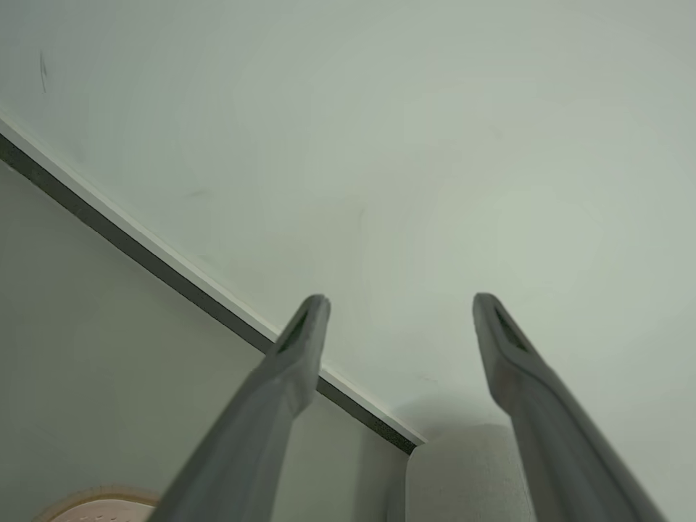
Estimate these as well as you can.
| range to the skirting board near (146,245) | 67.2 cm. |
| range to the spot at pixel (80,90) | 56.2 cm. |
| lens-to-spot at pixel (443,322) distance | 68.8 cm. |
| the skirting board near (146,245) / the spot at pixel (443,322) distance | 56.9 cm. |
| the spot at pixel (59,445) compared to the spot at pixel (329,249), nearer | The spot at pixel (59,445). |
